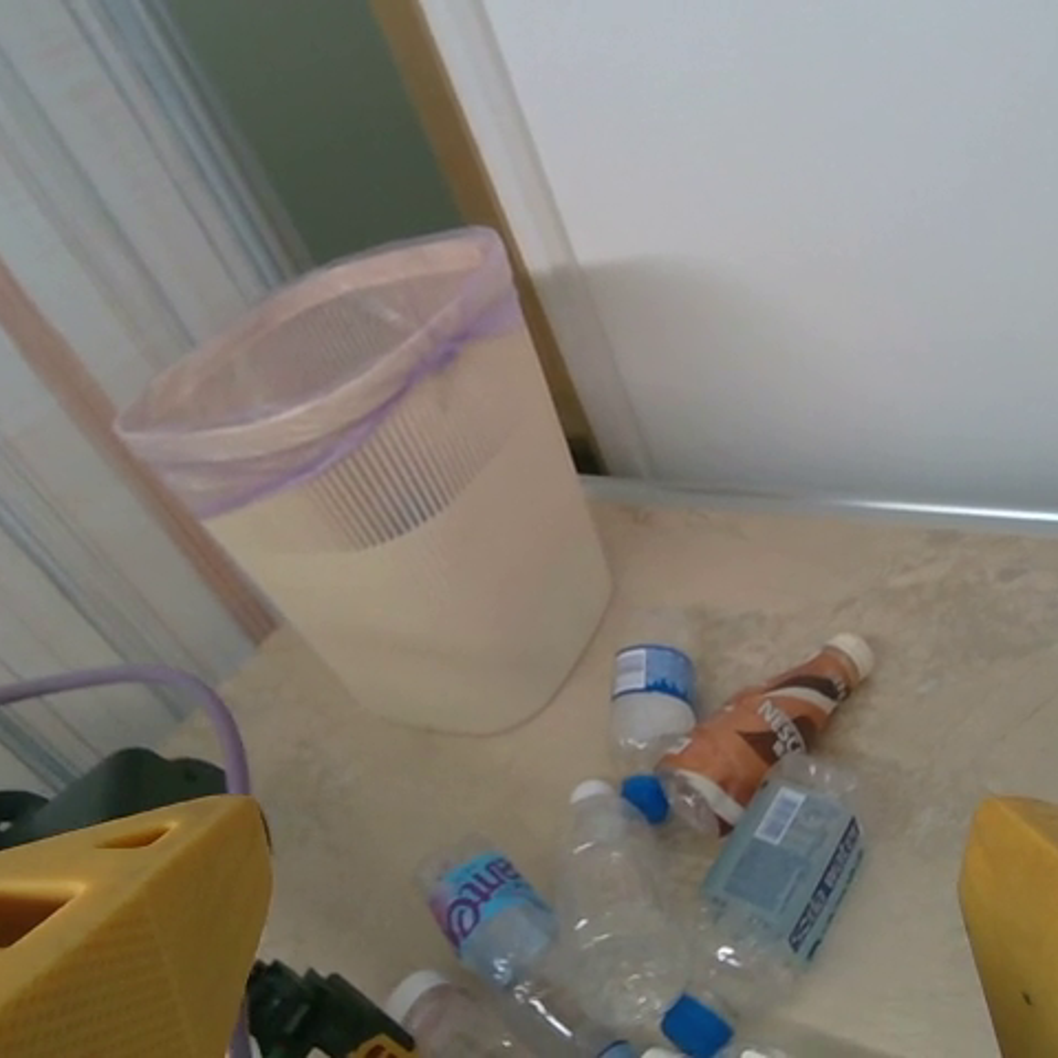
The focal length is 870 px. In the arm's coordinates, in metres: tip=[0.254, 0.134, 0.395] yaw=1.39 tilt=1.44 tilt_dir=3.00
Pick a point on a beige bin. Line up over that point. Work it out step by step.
Beige bin: at (364, 441)
Spot straight below the gripper: below the image
Gap right in the image ≈ -0.187 m
Gap up in the image ≈ 0.373 m
Image right, in the arm's axes = (cos(yaw), sin(yaw)) = (cos(1.39), sin(1.39)) = (0.180, 0.984)
Image up, in the arm's axes = (-sin(yaw), cos(yaw)) = (-0.984, 0.180)
Move = gap right × image right + gap up × image up = -0.187 × (0.180, 0.984) + 0.373 × (-0.984, 0.180) = (-0.401, -0.117) m
Goal = tip + move = (0.254, 0.134) + (-0.401, -0.117) = (-0.147, 0.017) m
Length of the move = √((-0.401)² + (-0.117)²) = 0.418 m
Lined up before the move (within 0.02 m)? 0.418 ≥ 0.02, so no
